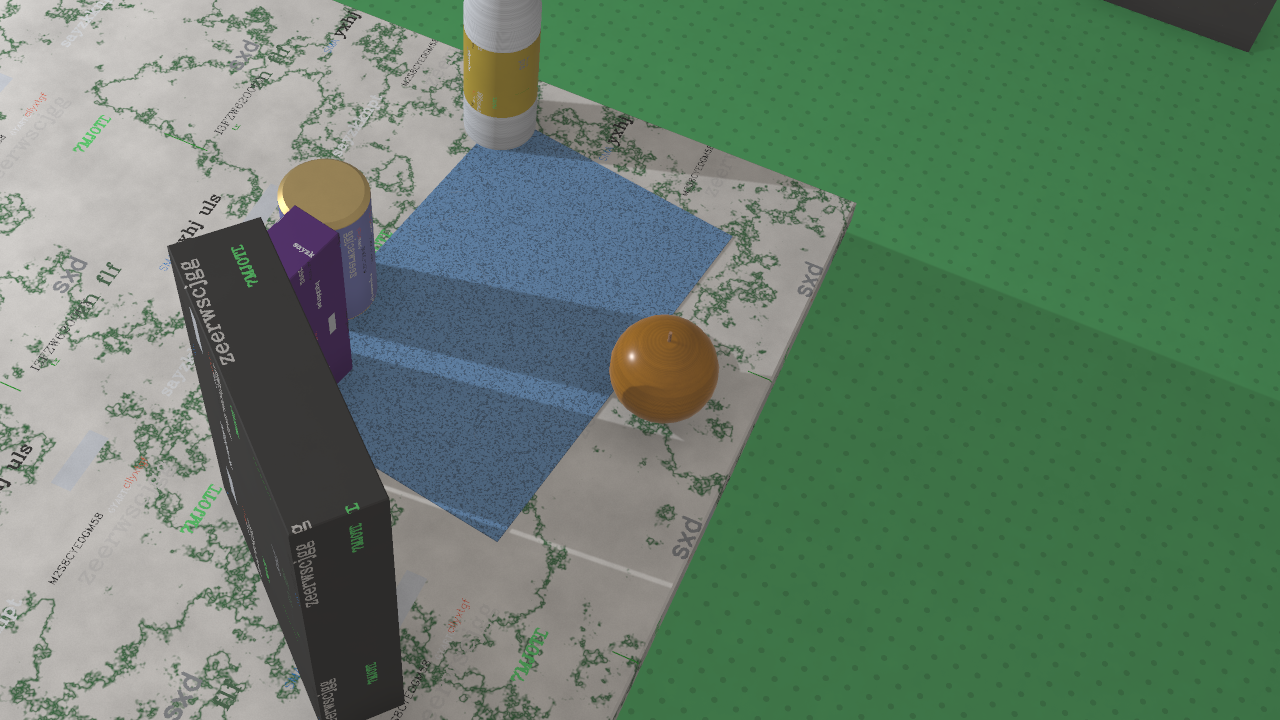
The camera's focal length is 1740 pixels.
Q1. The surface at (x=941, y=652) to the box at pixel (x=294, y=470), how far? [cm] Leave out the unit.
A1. 143

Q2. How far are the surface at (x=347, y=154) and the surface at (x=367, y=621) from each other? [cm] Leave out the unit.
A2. 51

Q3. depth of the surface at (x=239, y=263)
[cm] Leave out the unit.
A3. 100

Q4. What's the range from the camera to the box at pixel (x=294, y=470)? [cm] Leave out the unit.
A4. 93

